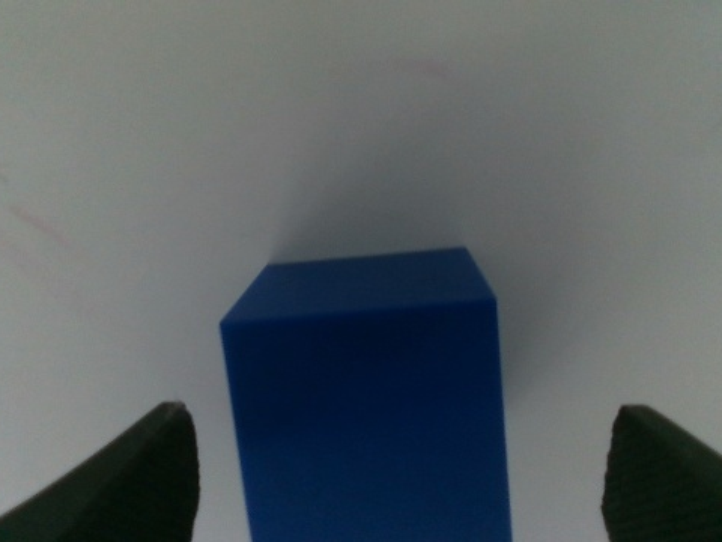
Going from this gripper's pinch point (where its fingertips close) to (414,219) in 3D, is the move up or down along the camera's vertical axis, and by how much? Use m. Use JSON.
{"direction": "up", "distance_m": 0.044}

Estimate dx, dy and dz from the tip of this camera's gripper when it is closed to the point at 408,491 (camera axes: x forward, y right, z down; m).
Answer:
(0.015, 0.002, 0.012)

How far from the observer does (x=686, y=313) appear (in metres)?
0.170

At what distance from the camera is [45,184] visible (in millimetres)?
171

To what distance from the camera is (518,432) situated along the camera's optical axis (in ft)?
0.596

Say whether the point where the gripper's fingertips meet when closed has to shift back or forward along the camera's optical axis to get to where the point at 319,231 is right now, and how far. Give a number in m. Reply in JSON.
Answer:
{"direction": "forward", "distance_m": 0.050}

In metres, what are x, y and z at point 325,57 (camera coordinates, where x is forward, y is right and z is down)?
(0.159, -0.008, -0.050)

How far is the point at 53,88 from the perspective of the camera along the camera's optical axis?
16.7cm

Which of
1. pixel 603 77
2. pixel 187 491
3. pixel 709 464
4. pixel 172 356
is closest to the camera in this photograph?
pixel 709 464

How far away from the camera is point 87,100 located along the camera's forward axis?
167 mm

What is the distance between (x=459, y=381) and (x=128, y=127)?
0.333 feet

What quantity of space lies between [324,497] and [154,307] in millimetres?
72

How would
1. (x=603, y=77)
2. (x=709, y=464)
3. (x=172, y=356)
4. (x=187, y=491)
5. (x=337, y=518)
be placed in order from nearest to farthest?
(x=709, y=464)
(x=187, y=491)
(x=337, y=518)
(x=603, y=77)
(x=172, y=356)

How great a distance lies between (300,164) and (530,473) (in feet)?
0.337

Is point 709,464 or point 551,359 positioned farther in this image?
point 551,359

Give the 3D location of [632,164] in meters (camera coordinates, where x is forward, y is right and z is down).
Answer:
(0.162, 0.064, -0.025)

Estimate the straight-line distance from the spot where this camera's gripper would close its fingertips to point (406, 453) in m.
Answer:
0.014

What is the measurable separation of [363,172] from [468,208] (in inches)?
1.06

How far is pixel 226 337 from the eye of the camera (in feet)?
0.425

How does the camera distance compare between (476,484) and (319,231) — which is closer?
(476,484)

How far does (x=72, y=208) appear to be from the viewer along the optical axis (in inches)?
6.76

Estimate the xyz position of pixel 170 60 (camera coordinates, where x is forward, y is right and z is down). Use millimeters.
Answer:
(163, -45, -50)

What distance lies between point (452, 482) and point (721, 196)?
9.5 centimetres

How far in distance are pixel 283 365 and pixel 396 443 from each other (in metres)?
0.027

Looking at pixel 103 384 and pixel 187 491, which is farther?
pixel 103 384

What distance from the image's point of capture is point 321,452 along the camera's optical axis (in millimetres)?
133

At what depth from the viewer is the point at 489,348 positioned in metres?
0.128
